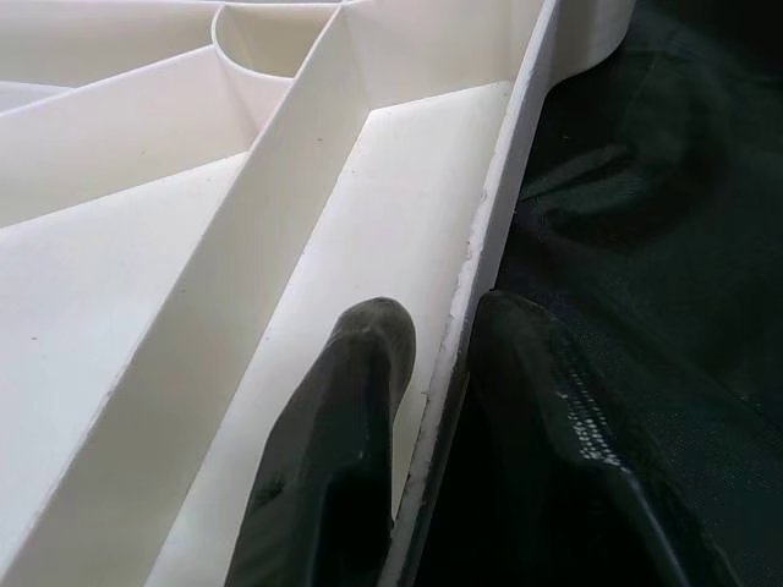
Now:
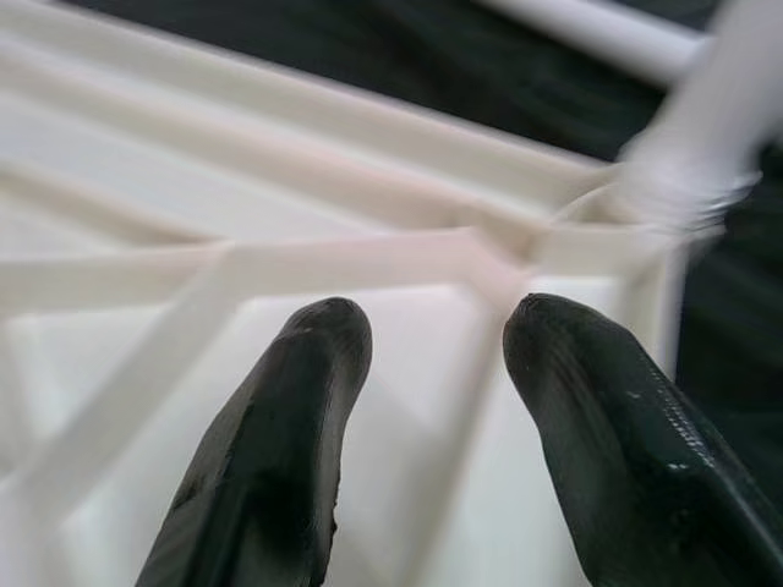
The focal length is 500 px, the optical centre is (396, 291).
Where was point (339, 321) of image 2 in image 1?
on the gripper
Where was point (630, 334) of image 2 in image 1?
on the gripper
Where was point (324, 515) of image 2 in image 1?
on the gripper
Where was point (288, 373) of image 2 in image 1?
on the gripper
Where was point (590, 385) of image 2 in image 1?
on the gripper
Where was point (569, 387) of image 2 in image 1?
on the gripper
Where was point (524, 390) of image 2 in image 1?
on the gripper
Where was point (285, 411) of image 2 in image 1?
on the gripper
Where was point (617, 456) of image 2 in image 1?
on the gripper
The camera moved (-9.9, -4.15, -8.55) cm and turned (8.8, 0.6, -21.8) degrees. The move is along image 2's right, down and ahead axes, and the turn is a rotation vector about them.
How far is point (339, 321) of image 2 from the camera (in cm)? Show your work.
Same point in image 1: it moves with the camera, so can't triangulate
Depth by eye ≈ 8.8 cm
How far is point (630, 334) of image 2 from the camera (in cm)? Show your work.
Same point in image 1: it moves with the camera, so can't triangulate
Depth by eye ≈ 7.5 cm
